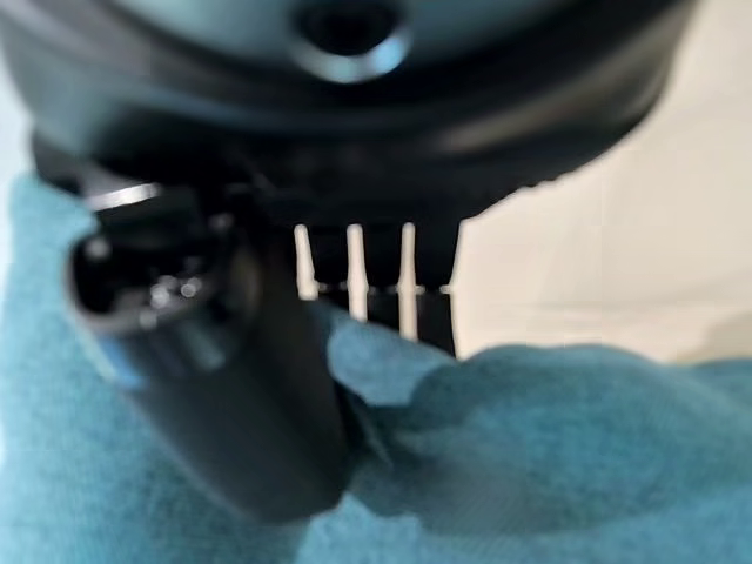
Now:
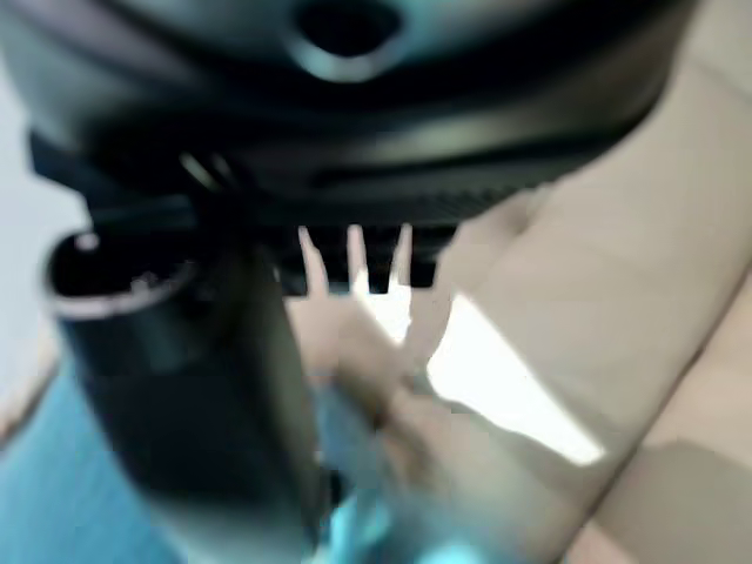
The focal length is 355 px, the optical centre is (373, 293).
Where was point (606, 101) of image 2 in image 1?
on the gripper
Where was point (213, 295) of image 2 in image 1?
on the gripper
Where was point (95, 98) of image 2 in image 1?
on the gripper
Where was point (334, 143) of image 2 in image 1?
on the gripper
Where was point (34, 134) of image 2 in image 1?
on the gripper
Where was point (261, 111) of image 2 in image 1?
on the gripper
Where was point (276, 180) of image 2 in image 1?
on the gripper
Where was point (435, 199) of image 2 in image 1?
on the gripper
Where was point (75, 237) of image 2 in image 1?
on the gripper
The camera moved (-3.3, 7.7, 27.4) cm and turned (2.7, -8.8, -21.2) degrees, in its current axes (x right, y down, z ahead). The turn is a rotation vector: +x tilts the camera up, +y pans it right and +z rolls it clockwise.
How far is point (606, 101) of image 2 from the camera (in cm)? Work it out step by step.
Match in image 1: it moves with the camera, so can't triangulate
Depth ≈ 5.0 cm
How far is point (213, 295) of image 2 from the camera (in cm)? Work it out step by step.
Match in image 1: it moves with the camera, so can't triangulate
Depth ≈ 6.1 cm
